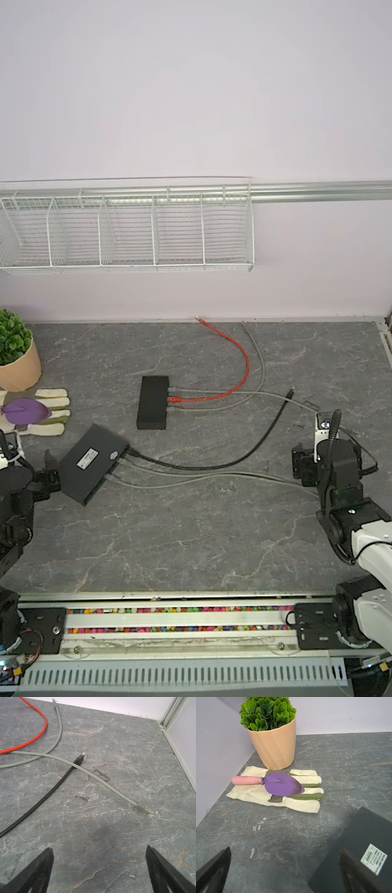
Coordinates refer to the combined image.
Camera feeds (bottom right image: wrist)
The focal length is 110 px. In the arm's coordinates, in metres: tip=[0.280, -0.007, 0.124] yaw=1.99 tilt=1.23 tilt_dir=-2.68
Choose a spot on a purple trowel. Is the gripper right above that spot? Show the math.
Purple trowel: pixel (282, 784)
Spot straight below the gripper: (290, 880)
Error right in the picture ≈ -0.005 m
Error up in the picture ≈ 0.177 m
Picture right, in the arm's axes = (cos(yaw), sin(yaw)) = (cos(1.99), sin(1.99)) = (-0.407, 0.913)
Picture up, in the arm's axes = (-sin(yaw), cos(yaw)) = (-0.913, -0.407)
Move = error right * picture right + error up * picture up = -0.005 * (-0.407, 0.913) + 0.177 * (-0.913, -0.407) = (-0.160, -0.077) m
Target = tip + move = (0.280, -0.007) + (-0.160, -0.077) = (0.120, -0.084) m
Distance to move = sqrt((-0.160)^2 + (-0.077)^2) = 0.178 m
Lined up (within 0.02 m)? 0.178 >= 0.02, so no
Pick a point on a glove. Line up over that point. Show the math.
Glove: pixel (306, 802)
Spot straight below the gripper: (290, 880)
Error right in the picture ≈ 0.047 m
Error up in the picture ≈ 0.131 m
Picture right, in the arm's axes = (cos(yaw), sin(yaw)) = (cos(1.99), sin(1.99)) = (-0.407, 0.913)
Picture up, in the arm's axes = (-sin(yaw), cos(yaw)) = (-0.913, -0.407)
Move = error right * picture right + error up * picture up = 0.047 * (-0.407, 0.913) + 0.131 * (-0.913, -0.407) = (-0.139, -0.010) m
Target = tip + move = (0.280, -0.007) + (-0.139, -0.010) = (0.141, -0.017) m
Distance to move = sqrt((-0.139)^2 + (-0.010)^2) = 0.139 m
Already lined up (within 0.02 m)? 0.139 >= 0.02, so no
